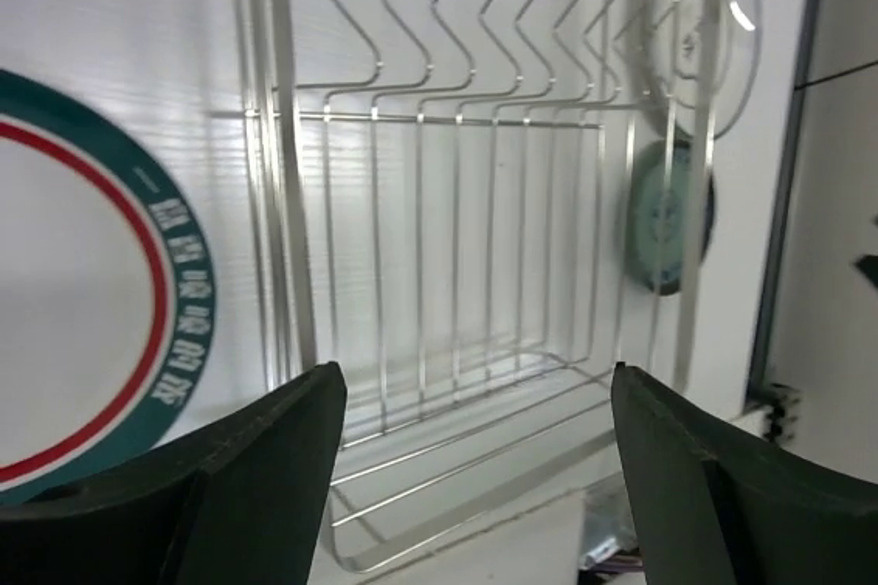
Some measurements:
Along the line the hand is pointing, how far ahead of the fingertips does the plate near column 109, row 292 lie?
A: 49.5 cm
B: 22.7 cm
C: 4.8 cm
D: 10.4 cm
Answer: D
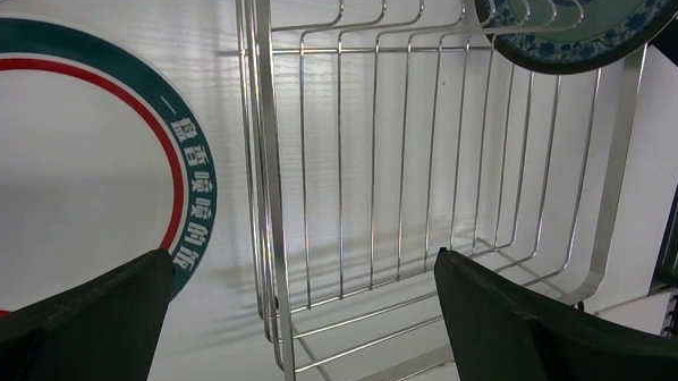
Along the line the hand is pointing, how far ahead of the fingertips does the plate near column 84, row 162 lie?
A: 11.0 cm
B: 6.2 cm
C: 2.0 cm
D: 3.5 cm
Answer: A
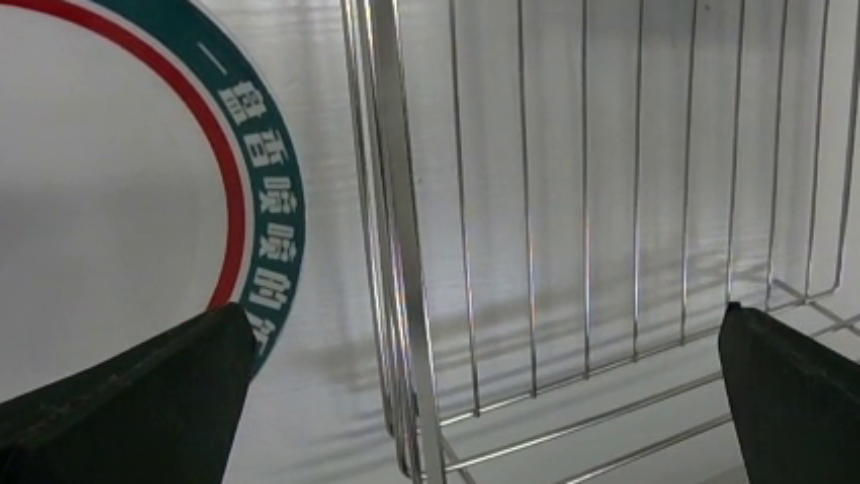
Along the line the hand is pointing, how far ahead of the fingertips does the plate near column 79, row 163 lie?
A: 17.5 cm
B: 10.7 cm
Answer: B
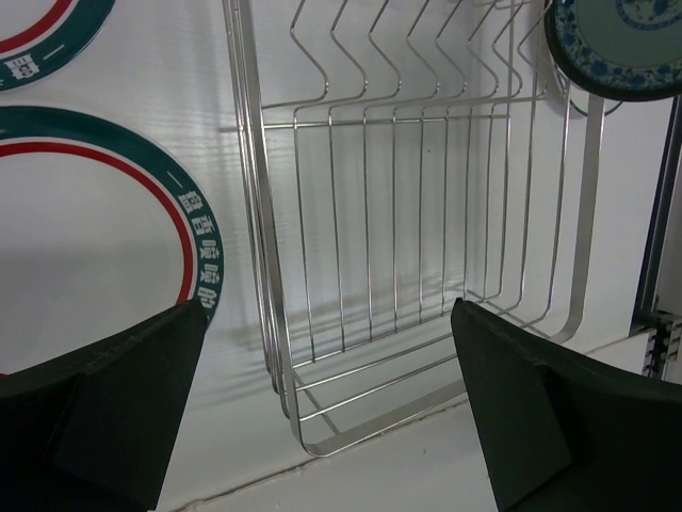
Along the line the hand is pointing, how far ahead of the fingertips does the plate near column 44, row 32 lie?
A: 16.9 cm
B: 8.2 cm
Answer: A
